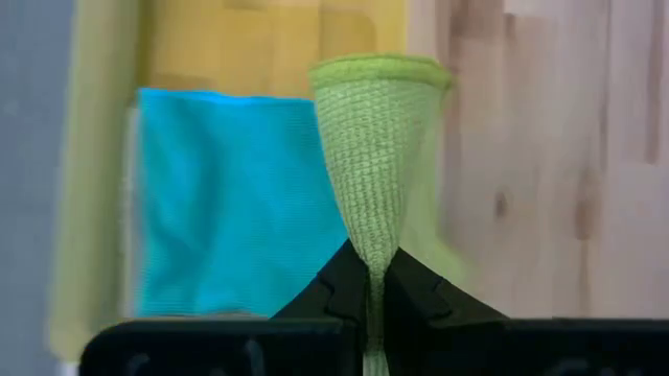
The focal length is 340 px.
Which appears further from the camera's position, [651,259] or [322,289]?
[651,259]

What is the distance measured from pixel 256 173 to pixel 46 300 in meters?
0.19

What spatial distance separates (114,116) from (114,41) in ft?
0.16

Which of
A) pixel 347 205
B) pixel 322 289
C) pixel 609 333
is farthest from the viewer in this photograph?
pixel 347 205

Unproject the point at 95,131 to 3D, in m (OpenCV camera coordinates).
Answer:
(-0.147, -0.037, 0.204)

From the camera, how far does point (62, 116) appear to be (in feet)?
0.81

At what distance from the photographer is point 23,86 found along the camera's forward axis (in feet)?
0.81

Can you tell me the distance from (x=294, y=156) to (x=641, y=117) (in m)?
0.28

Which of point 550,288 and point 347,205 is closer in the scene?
point 347,205

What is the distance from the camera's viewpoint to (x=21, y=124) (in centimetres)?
24.6

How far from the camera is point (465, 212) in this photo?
0.26 m

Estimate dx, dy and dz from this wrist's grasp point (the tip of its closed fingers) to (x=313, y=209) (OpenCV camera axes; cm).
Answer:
(-2.6, -0.7, 11.0)

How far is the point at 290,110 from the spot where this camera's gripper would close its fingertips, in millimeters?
126

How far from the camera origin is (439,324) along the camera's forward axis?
0.06 m

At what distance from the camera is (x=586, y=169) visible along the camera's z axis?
10.44 inches

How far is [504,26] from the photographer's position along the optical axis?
0.870ft

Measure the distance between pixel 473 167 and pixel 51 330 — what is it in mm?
289

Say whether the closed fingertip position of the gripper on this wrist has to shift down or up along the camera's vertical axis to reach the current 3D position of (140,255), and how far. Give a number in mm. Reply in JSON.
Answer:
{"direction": "down", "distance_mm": 22}

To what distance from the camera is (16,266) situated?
245 millimetres

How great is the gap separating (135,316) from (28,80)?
193 millimetres

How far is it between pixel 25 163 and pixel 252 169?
0.18 meters

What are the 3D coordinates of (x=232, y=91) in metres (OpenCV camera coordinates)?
(-0.078, -0.075, 0.252)

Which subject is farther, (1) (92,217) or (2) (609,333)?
(1) (92,217)

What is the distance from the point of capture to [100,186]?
0.21 m

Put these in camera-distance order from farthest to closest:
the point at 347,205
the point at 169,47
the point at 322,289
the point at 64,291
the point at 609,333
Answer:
the point at 169,47
the point at 64,291
the point at 347,205
the point at 322,289
the point at 609,333

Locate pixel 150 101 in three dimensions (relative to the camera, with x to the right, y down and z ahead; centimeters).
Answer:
(-11.5, -5.5, 20.7)

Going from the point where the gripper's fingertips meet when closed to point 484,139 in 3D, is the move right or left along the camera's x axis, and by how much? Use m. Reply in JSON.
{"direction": "right", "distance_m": 0.104}
